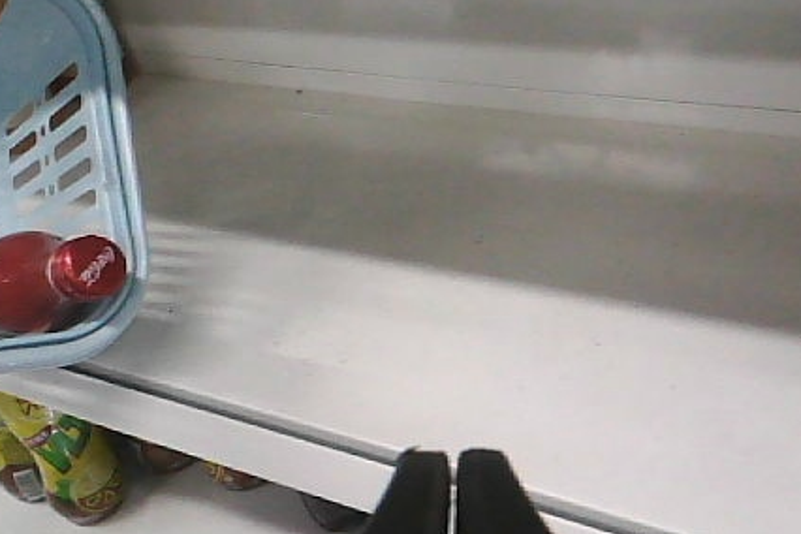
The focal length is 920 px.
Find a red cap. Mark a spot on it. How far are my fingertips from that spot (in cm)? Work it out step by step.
Where the fingertips would meet: at (454, 516), depth ≈ 12.0 cm
Red cap: at (87, 269), depth ≈ 42.8 cm
Ahead = object depth - fingertip depth = 42.8 - 12.0 = 30.8 cm
Right of the fingertips ≈ -16.9 cm
Down from the fingertips ≈ -3.8 cm
Distance = √(ahead² + right² + down²) = √(30.8² + (-16.9)² + (-3.8)²) = 35.3 cm
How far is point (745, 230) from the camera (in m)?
0.535
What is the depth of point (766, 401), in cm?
42.0
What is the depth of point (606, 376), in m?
0.448
